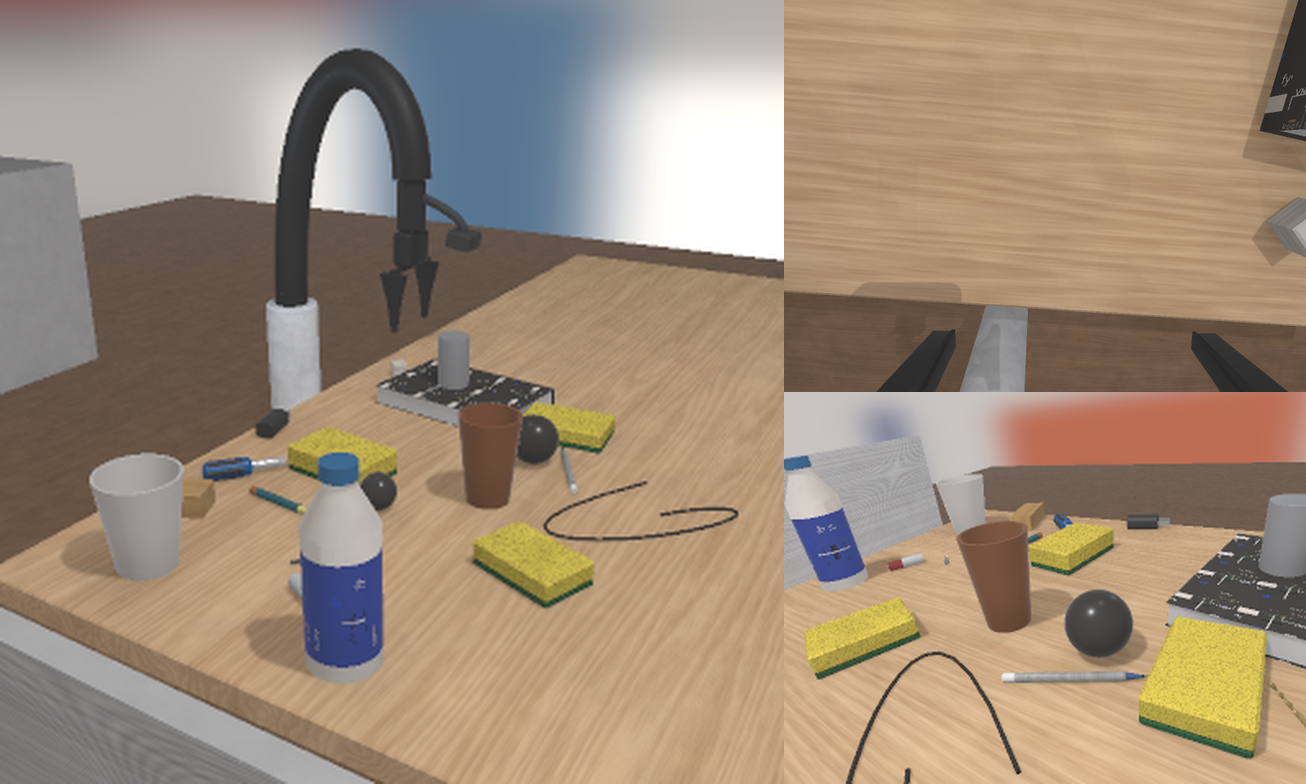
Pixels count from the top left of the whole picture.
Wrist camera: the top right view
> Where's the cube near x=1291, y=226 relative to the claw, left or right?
right
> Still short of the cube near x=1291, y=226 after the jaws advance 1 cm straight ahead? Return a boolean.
true
